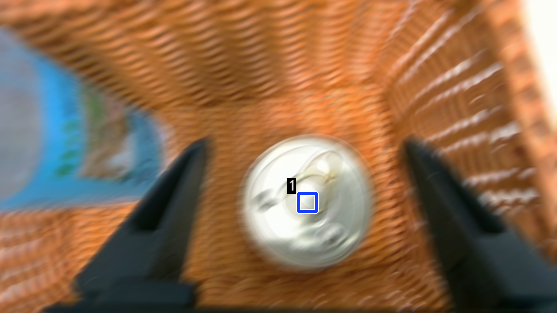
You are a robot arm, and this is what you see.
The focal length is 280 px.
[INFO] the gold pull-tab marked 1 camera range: 14.5 cm
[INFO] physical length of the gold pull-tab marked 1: 3.6 cm
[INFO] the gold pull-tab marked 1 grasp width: 2.0 cm
